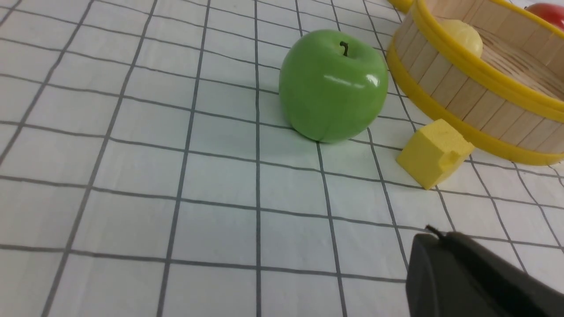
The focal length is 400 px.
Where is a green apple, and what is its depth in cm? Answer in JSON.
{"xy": [333, 71], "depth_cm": 26.3}
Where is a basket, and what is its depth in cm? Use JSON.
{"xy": [494, 93], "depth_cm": 33.1}
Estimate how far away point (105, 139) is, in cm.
24.8
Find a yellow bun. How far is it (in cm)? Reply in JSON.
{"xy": [459, 30], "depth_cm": 37.3}
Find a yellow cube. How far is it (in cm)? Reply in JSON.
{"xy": [437, 150], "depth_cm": 28.7}
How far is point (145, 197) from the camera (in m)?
0.228
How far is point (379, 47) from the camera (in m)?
0.445
